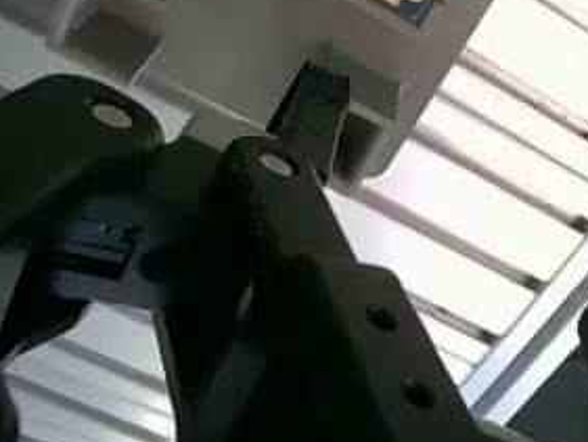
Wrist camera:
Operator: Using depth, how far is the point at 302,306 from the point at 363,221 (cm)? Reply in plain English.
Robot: A string stretched from the point at 302,306 to the point at 363,221 would measure 30.0 cm.
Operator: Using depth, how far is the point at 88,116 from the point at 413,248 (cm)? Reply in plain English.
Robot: A string stretched from the point at 88,116 to the point at 413,248 would measure 29.7 cm.
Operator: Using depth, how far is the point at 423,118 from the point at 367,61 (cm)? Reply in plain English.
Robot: A string stretched from the point at 423,118 to the point at 367,61 would measure 3.7 cm.
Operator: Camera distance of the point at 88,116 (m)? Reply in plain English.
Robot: The point at 88,116 appears at a camera distance of 0.108 m.
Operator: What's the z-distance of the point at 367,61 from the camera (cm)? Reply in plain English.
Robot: The range from the camera to the point at 367,61 is 34.0 cm.
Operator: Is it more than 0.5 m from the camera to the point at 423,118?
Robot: no
